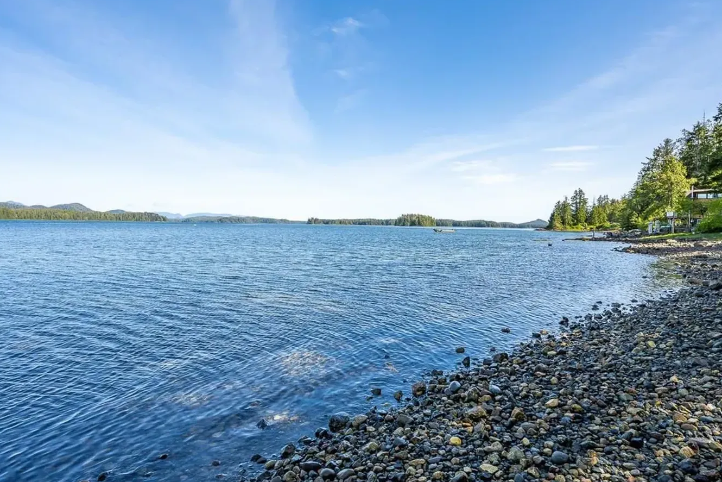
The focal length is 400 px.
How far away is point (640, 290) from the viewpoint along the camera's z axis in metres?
24.5

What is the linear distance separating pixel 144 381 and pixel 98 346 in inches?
197

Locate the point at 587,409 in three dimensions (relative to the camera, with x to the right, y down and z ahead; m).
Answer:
(5.05, 3.75, 8.74)

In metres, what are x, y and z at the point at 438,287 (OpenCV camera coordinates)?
(5.82, 3.44, 29.37)

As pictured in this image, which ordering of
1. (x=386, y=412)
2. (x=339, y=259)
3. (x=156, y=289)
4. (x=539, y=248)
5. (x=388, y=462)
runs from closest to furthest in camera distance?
(x=388, y=462) < (x=386, y=412) < (x=156, y=289) < (x=339, y=259) < (x=539, y=248)

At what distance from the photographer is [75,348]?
54.2 feet

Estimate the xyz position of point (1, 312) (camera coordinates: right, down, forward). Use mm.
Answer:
(-18721, 3715, 22408)

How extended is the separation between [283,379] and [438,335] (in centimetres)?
722

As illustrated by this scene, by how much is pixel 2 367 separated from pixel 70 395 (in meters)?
4.22

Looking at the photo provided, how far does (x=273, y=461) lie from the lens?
857cm

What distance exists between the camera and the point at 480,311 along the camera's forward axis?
2144cm

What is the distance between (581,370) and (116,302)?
24.8 meters

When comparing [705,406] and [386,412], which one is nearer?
[705,406]

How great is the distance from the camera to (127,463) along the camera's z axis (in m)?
8.98

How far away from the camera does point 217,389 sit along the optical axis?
12.4 metres

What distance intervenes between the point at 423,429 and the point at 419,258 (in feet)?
148

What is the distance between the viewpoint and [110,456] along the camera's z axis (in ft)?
30.6

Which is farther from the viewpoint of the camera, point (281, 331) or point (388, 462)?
point (281, 331)

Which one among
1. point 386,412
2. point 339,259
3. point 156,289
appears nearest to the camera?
point 386,412

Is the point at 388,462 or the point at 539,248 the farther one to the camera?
the point at 539,248

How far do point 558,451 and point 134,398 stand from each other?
11.1 meters

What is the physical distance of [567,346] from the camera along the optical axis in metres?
14.0

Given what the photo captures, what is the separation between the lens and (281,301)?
25.0 meters
